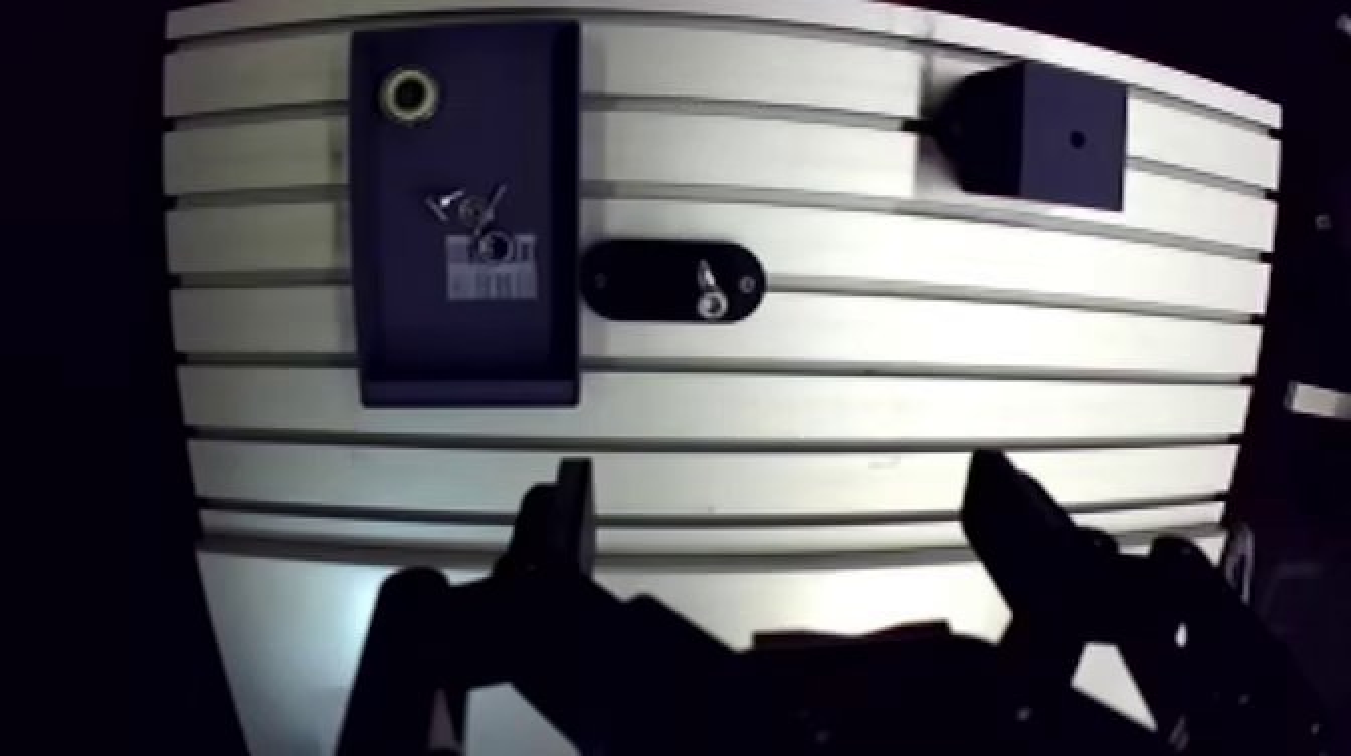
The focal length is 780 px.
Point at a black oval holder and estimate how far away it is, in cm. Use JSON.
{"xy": [654, 280], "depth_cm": 42.8}
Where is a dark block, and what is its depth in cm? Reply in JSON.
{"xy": [1030, 125], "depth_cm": 35.7}
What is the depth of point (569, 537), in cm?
13.4
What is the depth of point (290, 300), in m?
0.43
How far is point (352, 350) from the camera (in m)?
0.44
